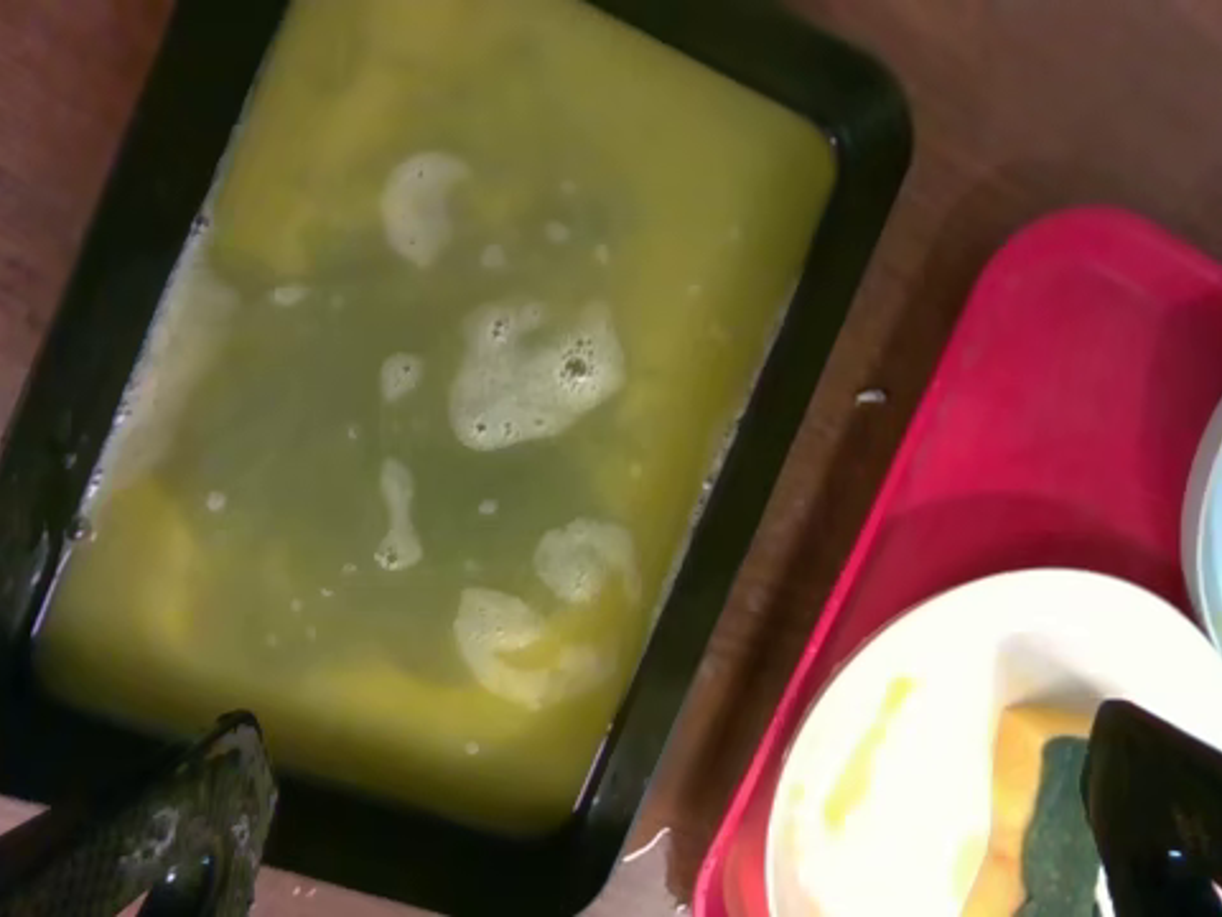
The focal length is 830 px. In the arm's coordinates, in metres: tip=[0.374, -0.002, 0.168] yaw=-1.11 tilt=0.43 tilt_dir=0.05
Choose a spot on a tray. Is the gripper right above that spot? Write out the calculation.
Tray: pixel (1108, 332)
Spot straight below the gripper: (586, 527)
Gap right in the picture ≈ 0.188 m
Gap up in the picture ≈ 0.068 m
Picture right, in the arm's axes = (cos(yaw), sin(yaw)) = (cos(-1.11), sin(-1.11)) = (0.445, -0.896)
Picture up, in the arm's axes = (-sin(yaw), cos(yaw)) = (0.896, 0.445)
Move = gap right × picture right + gap up × picture up = 0.188 × (0.445, -0.896) + 0.068 × (0.896, 0.445) = (0.145, -0.138) m
Target = tip + move = (0.374, -0.002) + (0.145, -0.138) = (0.519, -0.140) m
Length of the move = √(0.145² + (-0.138)²) = 0.200 m
Lined up (within 0.02 m)? 0.200 ≥ 0.02, so no
